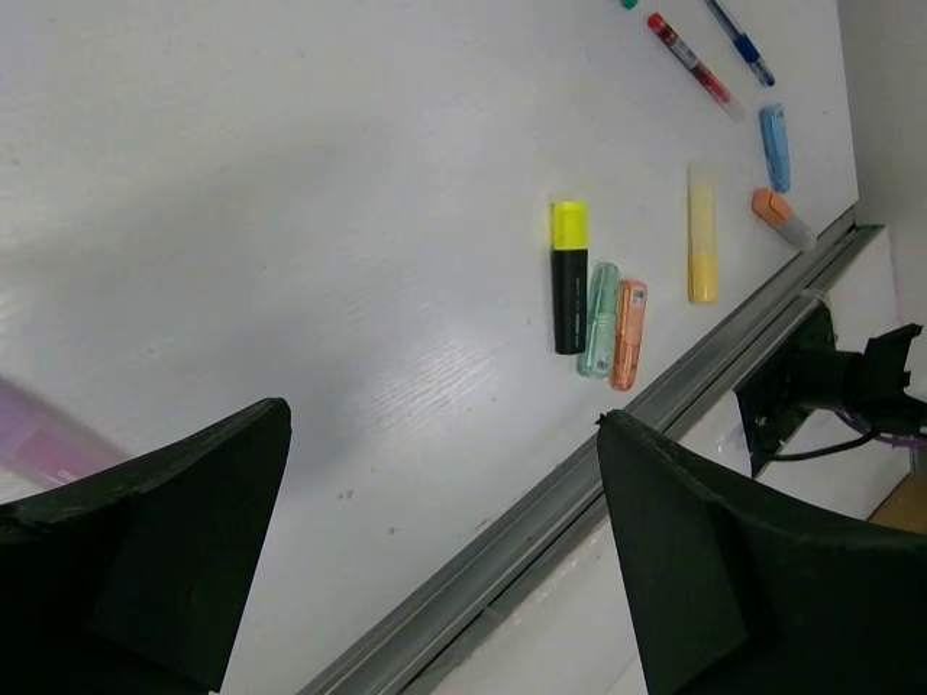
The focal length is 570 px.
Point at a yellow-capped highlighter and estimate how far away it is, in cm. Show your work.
Pixel: (569, 275)
Endpoints: (568, 200), (568, 354)
Span in the image = 354 - 200 = 154 px
Actual span ≈ 10.4 cm
Depth = focal length × actual span / span in the image = 570 × 10.4 / 154 = 38.5 cm
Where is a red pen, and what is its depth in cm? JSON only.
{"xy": [688, 58], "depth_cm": 45.5}
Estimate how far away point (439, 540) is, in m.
0.36
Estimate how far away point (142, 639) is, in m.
0.08
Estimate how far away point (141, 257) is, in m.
0.25
